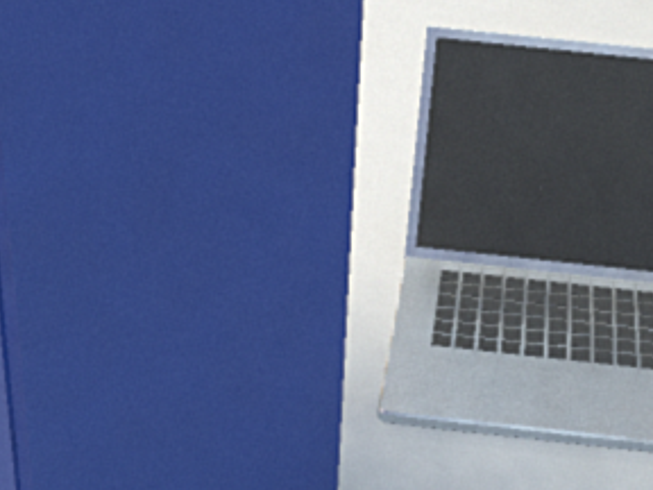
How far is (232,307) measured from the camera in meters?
0.900

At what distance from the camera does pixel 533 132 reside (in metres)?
1.345

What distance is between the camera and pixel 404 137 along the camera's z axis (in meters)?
1.581

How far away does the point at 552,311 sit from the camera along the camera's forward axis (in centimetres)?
130.9

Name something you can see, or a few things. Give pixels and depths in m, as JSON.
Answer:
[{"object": "laptop", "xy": [599, 248], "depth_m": 1.354}]

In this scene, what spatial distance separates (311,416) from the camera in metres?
1.036

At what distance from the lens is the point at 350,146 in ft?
3.128

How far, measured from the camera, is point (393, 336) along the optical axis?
4.179 feet
